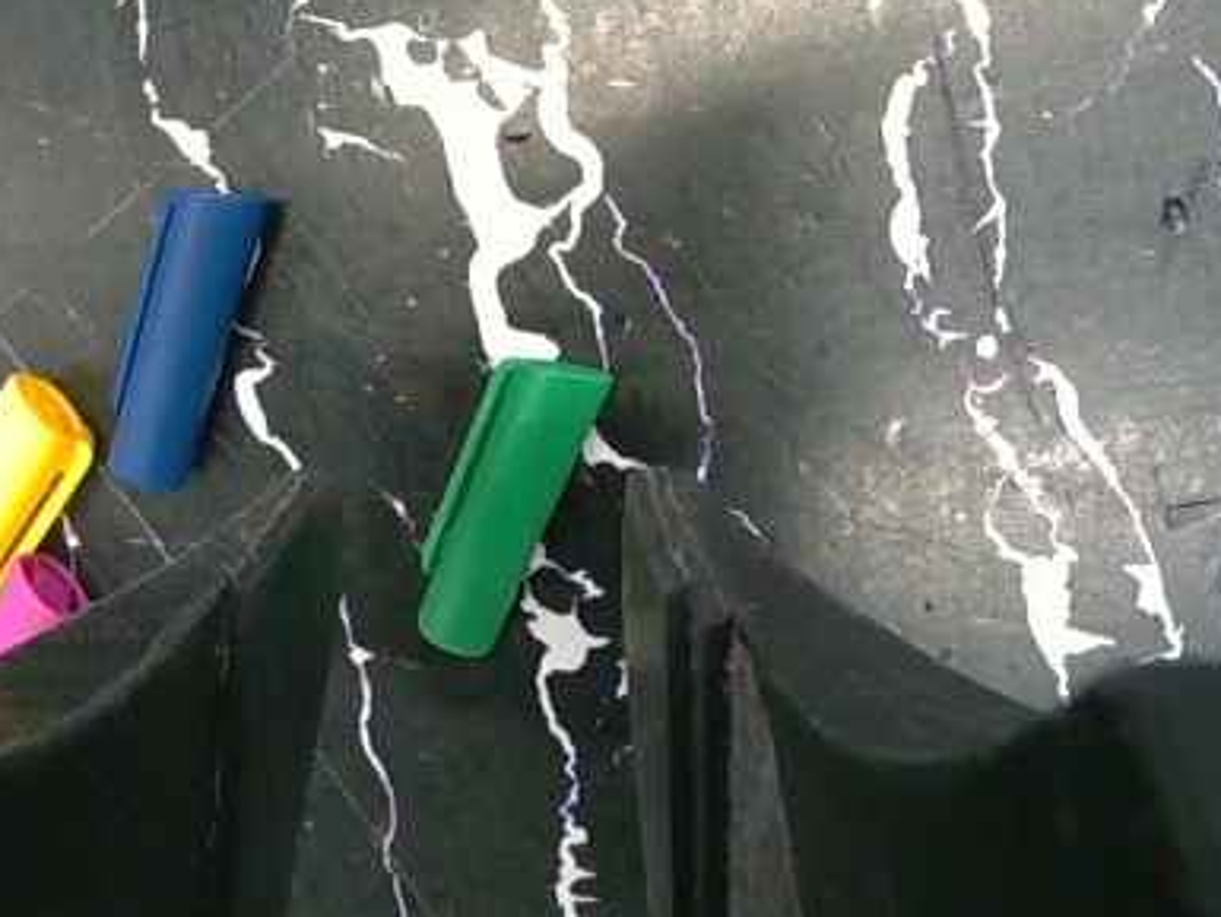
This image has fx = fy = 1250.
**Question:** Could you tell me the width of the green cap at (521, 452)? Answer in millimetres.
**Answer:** 14 mm

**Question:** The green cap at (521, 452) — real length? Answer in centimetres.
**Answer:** 4.1 cm

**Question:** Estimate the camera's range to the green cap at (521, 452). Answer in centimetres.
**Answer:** 15.9 cm

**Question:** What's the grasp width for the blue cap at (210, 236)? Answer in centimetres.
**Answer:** 1.3 cm

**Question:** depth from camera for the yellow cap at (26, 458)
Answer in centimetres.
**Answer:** 16.5 cm

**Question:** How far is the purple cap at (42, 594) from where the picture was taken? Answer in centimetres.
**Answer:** 16.9 cm

